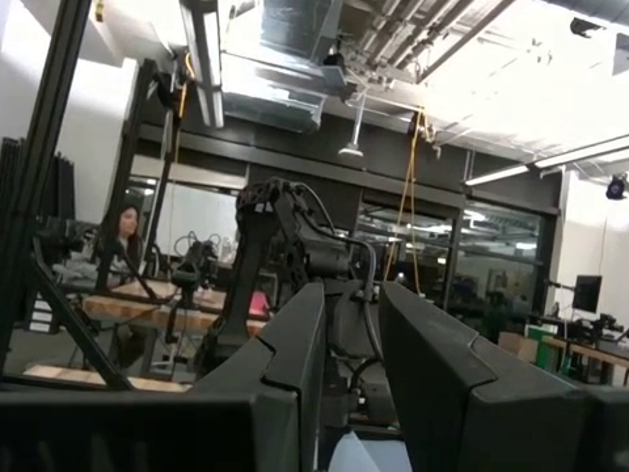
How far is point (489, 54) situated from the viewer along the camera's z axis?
326.1 centimetres

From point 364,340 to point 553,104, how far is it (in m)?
4.118

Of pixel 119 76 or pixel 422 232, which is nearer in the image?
pixel 119 76

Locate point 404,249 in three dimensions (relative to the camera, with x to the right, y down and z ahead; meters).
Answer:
(1.062, 0.160, 5.023)

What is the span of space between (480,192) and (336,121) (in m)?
1.957

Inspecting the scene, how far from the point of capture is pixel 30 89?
12.625 feet

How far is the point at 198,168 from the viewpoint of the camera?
467.0 cm

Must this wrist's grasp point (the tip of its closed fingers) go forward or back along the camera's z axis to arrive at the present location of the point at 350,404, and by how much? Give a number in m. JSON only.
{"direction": "forward", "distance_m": 0.318}

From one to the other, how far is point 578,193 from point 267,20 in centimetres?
422.5

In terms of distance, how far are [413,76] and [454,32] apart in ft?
2.086

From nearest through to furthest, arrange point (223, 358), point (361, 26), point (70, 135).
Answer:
point (223, 358)
point (361, 26)
point (70, 135)

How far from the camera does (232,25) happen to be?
3.272 m

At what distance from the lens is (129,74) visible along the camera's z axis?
4.310 m

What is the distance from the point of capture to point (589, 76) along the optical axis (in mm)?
3255

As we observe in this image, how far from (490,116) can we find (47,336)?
13.278 ft

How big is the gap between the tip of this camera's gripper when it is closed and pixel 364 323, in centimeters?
32.5

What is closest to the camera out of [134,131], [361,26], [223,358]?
[223,358]

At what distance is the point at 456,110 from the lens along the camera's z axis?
4.199 meters

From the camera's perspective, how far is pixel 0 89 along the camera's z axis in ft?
11.489

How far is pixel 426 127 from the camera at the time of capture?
460.2cm

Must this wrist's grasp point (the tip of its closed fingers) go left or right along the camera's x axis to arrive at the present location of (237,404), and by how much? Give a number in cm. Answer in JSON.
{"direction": "left", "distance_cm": 1.8}

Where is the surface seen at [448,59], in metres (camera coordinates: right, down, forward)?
(1.081, -1.416, 3.377)

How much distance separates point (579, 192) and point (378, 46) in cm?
330.5

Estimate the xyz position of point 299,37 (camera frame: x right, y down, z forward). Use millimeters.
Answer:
(-102, -1371, 2918)

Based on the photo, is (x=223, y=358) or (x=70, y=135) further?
(x=70, y=135)

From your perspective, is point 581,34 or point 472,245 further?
point 472,245

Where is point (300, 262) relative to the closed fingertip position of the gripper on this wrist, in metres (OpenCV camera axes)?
(-0.027, 0.013, 0.373)
